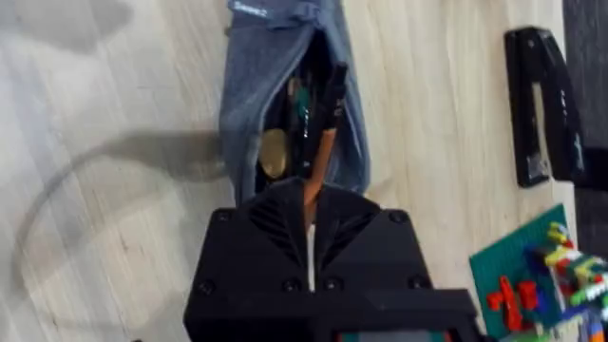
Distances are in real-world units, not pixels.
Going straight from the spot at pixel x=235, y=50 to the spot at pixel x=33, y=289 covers 9.4 inches.
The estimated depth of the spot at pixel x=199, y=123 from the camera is 11.5 inches.
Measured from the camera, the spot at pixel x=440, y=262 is 15.7 inches away.
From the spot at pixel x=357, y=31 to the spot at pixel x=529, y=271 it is 14.4 inches.
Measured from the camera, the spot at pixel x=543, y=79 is 14.7 inches away.
